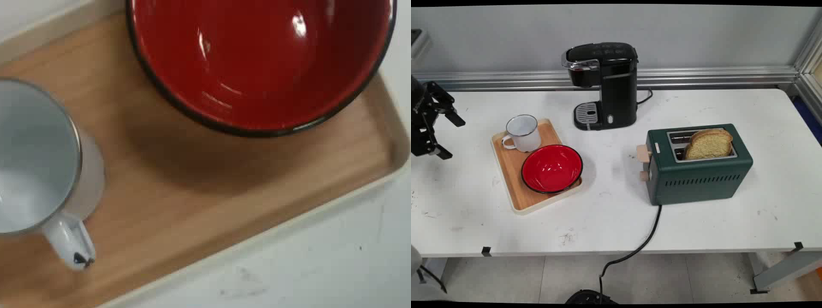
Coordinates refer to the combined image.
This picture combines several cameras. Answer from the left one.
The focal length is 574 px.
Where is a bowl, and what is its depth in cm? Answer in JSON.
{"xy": [262, 56], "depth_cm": 39.8}
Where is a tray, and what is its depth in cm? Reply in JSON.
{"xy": [213, 208], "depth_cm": 39.7}
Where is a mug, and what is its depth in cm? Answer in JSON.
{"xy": [4, 158], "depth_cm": 32.8}
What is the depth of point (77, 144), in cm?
31.5
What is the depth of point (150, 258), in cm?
39.5
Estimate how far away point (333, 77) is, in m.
0.38
